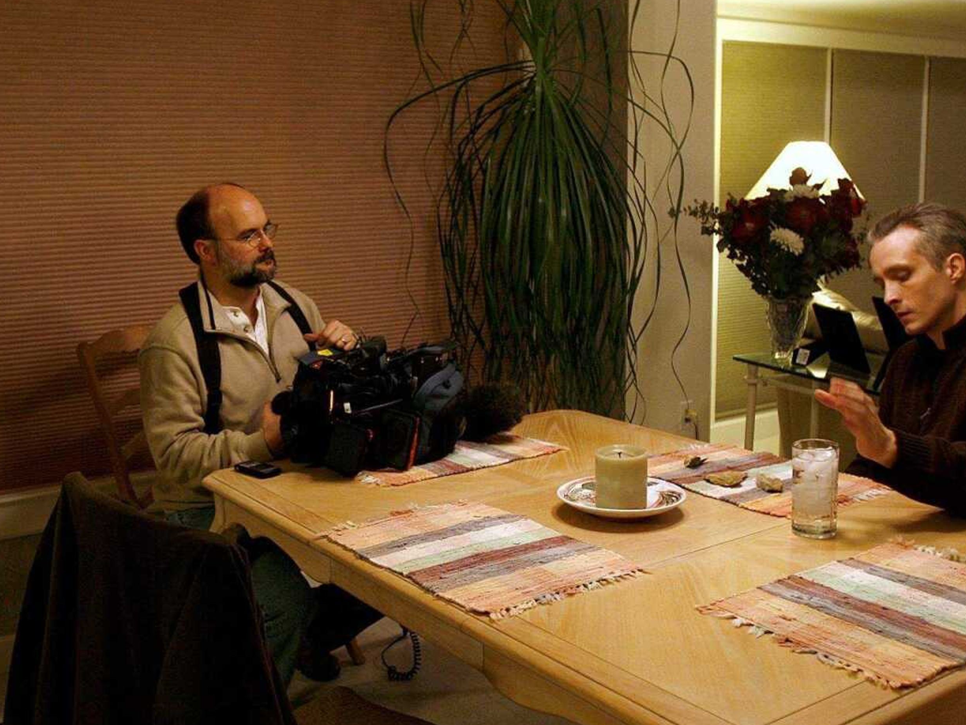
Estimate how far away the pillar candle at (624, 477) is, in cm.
186.5
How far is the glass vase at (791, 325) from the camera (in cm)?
353.9
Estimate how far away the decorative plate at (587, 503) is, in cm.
194.9
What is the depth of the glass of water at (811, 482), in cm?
173.6
